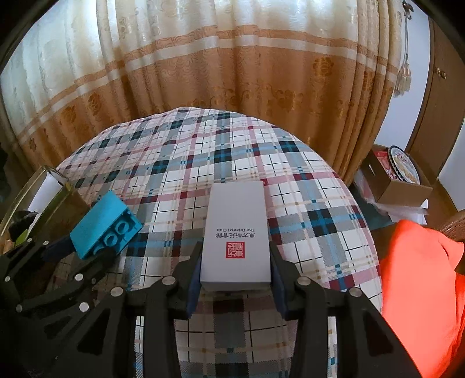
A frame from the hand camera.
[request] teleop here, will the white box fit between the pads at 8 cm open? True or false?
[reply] True.
